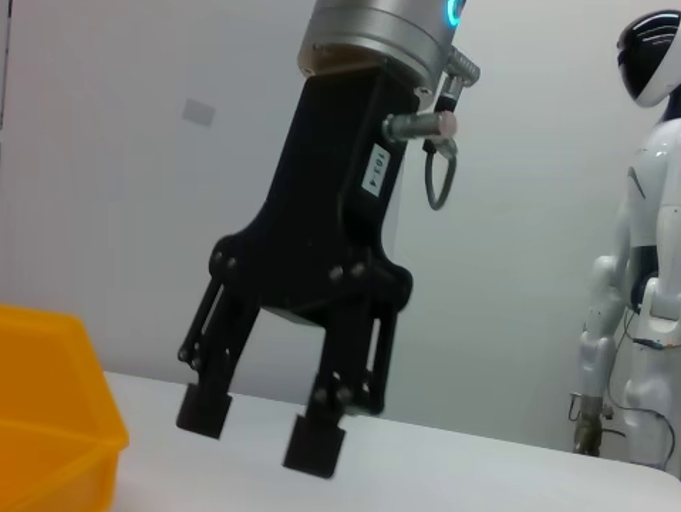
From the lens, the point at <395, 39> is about 392 mm away.
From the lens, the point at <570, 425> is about 2597 mm away.
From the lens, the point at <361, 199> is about 385 mm away.
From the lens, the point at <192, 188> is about 825 mm away.
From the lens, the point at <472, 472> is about 654 mm away.
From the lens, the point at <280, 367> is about 827 mm away.
